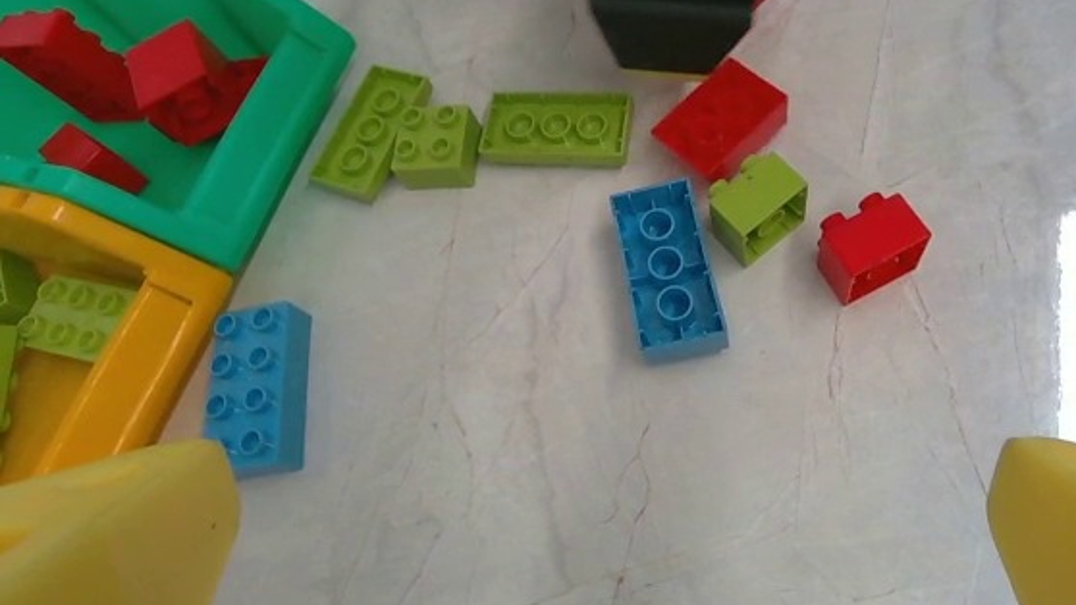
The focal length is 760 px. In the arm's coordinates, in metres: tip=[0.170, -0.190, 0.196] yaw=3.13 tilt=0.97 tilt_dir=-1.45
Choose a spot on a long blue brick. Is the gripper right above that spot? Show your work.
Long blue brick: pixel (668, 270)
Going straight down, the gripper lands at: (718, 563)
Error right in the image ≈ -0.009 m
Error up in the image ≈ 0.098 m
Image right, in the arm's axes = (cos(yaw), sin(yaw)) = (cos(3.13), sin(3.13)) = (-1.000, 0.012)
Image up, in the arm's axes = (-sin(yaw), cos(yaw)) = (-0.012, -1.000)
Move = error right * image right + error up * image up = -0.009 * (-1.000, 0.012) + 0.098 * (-0.012, -1.000) = (0.008, -0.098) m
Target = tip + move = (0.170, -0.190) + (0.008, -0.098) = (0.178, -0.288) m
Length of the move = sqrt(0.008^2 + (-0.098)^2) = 0.098 m
Lined up (within 0.02 m)? 0.098 >= 0.02, so no
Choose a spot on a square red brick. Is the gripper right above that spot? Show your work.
Square red brick: pixel (722, 116)
Going straight down, the gripper lands at: (718, 563)
Error right in the image ≈ 0.016 m
Error up in the image ≈ 0.160 m
Image right, in the arm's axes = (cos(yaw), sin(yaw)) = (cos(3.13), sin(3.13)) = (-1.000, 0.012)
Image up, in the arm's axes = (-sin(yaw), cos(yaw)) = (-0.012, -1.000)
Move = error right * image right + error up * image up = 0.016 * (-1.000, 0.012) + 0.160 * (-0.012, -1.000) = (-0.018, -0.160) m
Target = tip + move = (0.170, -0.190) + (-0.018, -0.160) = (0.152, -0.350) m
Length of the move = sqrt((-0.018)^2 + (-0.160)^2) = 0.161 m
Lined up (within 0.02 m)? 0.161 >= 0.02, so no
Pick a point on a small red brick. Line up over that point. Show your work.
Small red brick: pixel (872, 247)
Going straight down, the gripper lands at: (718, 563)
Error right in the image ≈ 0.062 m
Error up in the image ≈ 0.095 m
Image right, in the arm's axes = (cos(yaw), sin(yaw)) = (cos(3.13), sin(3.13)) = (-1.000, 0.012)
Image up, in the arm's axes = (-sin(yaw), cos(yaw)) = (-0.012, -1.000)
Move = error right * image right + error up * image up = 0.062 * (-1.000, 0.012) + 0.095 * (-0.012, -1.000) = (-0.063, -0.094) m
Target = tip + move = (0.170, -0.190) + (-0.063, -0.094) = (0.107, -0.284) m
Length of the move = sqrt((-0.063)^2 + (-0.094)^2) = 0.113 m
Already lined up (within 0.02 m)? 0.113 >= 0.02, so no
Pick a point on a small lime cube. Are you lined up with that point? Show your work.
Small lime cube: pixel (758, 207)
Going straight down, the gripper lands at: (718, 563)
Error right in the image ≈ 0.026 m
Error up in the image ≈ 0.114 m
Image right, in the arm's axes = (cos(yaw), sin(yaw)) = (cos(3.13), sin(3.13)) = (-1.000, 0.012)
Image up, in the arm's axes = (-sin(yaw), cos(yaw)) = (-0.012, -1.000)
Move = error right * image right + error up * image up = 0.026 * (-1.000, 0.012) + 0.114 * (-0.012, -1.000) = (-0.027, -0.114) m
Target = tip + move = (0.170, -0.190) + (-0.027, -0.114) = (0.143, -0.304) m
Length of the move = sqrt((-0.027)^2 + (-0.114)^2) = 0.117 m
Lined up (within 0.02 m)? 0.117 >= 0.02, so no
